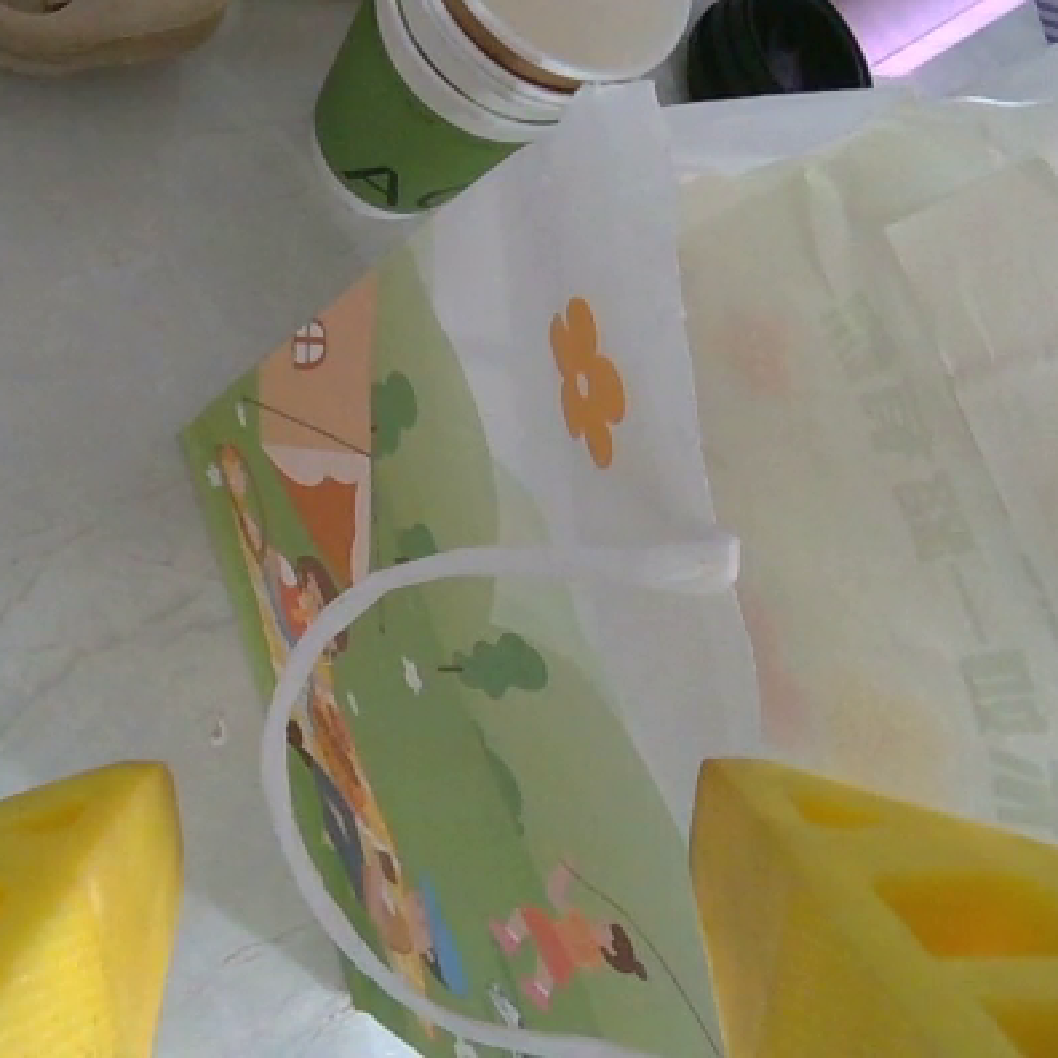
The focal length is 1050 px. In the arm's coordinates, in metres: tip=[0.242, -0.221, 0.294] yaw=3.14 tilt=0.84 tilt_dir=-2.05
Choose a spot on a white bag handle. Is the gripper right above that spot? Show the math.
White bag handle: at (687, 570)
Going straight down, the gripper lands at: (34, 741)
Offset right in the image ≈ 0.044 m
Offset up in the image ≈ 0.026 m
Image right, in the arm's axes = (cos(yaw), sin(yaw)) = (cos(3.14), sin(3.14)) = (-1.000, 0.002)
Image up, in the arm's axes = (-sin(yaw), cos(yaw)) = (-0.002, -1.000)
Move = offset right × image right + offset up × image up = 0.044 × (-1.000, 0.002) + 0.026 × (-0.002, -1.000) = (-0.044, -0.026) m
Target = tip + move = (0.242, -0.221) + (-0.044, -0.026) = (0.198, -0.247) m
Length of the move = √((-0.044)² + (-0.026)²) = 0.051 m
Lined up (within 0.02 m)? 0.051 ≥ 0.02, so no
